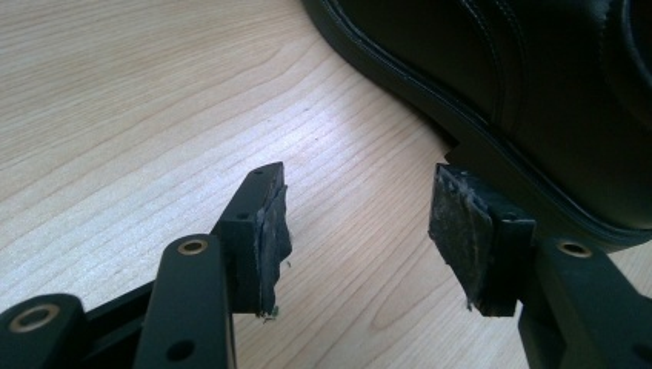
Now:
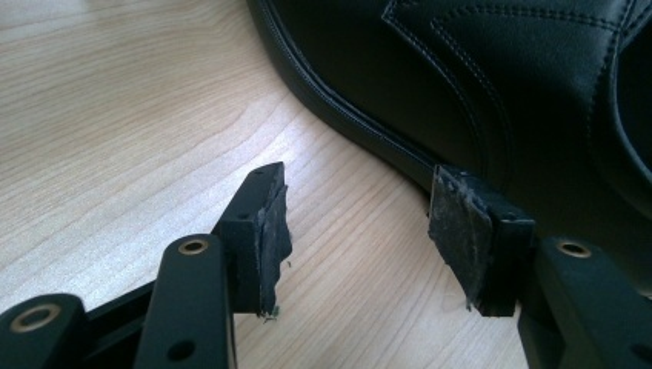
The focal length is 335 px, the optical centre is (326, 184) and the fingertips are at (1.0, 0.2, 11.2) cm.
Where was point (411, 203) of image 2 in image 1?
[430, 144]
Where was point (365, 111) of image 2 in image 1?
[390, 51]
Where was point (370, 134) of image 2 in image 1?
[395, 75]
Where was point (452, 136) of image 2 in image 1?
[473, 68]
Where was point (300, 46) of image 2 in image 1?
out of view
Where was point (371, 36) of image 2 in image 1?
out of view
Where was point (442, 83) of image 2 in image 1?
[464, 14]
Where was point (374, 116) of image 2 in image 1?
[398, 55]
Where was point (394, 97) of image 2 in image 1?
[419, 34]
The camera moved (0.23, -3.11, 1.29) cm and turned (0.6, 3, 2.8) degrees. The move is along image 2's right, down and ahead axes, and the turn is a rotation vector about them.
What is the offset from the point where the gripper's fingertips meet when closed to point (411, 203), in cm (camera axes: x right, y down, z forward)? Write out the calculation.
In image 1: (430, 144)
Lens distortion: small
With the camera's turn undone = (430, 144) rotated by (-0.6, -3, -2.8) degrees = (409, 144)
Parallax in y = 144 - 203 = -59 px
Pixels from centre = 144 - 184 = -40 px
Depth = (focal length * move down - pixels from centre * move ahead) / parallax = (335 * (-3.11) - (-40) * 1.29) / (-59) = (-1041.85 - (-51.6)) / (-59) = -990.25 / (-59) = 16.8 cm
Right of the camera = (x - centre x) * depth / focal length = (411 - 326) * 16.8 / 335 = 4.3 cm
Down from the camera = (y - centre y) * depth / focal length = (203 - 184) * 16.8 / 335 = 1.0 cm
From the fingertips = (right, down, depth) - fingertips = (4.3, 1.0, 16.8) - (1.0, 0.2, 11.2) = (3.3, 0.8, 5.6) cm
Between the fingers? no
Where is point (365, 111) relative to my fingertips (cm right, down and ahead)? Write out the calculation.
In image 1: (390, 51)
Lens distortion: small
With the camera's turn undone = (390, 51) rotated by (-0.6, -3, -2.8) degrees = (365, 54)
Parallax in y = 54 - 111 = -57 px
Pixels from centre = 54 - 184 = -130 px
Depth = (focal length * move down - pixels from centre * move ahead) / parallax = (335 * (-3.11) - (-130) * 1.29) / (-57) = (-1041.85 - (-167.7)) / (-57) = -874.15 / (-57) = 15.3 cm
Right of the camera = (x - centre x) * depth / focal length = (365 - 326) * 15.3 / 335 = 1.8 cm
Down from the camera = (y - centre y) * depth / focal length = (111 - 184) * 15.3 / 335 = -3.3 cm
From the fingertips = (right, down, depth) - fingertips = (1.8, -3.3, 15.3) - (1.0, 0.2, 11.2) = (0.8, -3.5, 4.1) cm
Between the fingers? no
